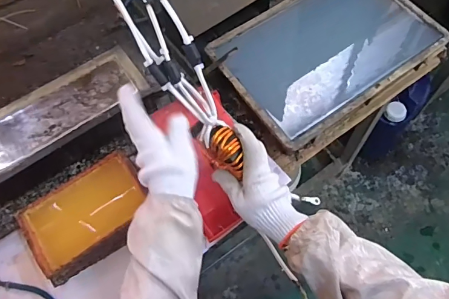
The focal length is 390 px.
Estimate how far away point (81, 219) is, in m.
0.646
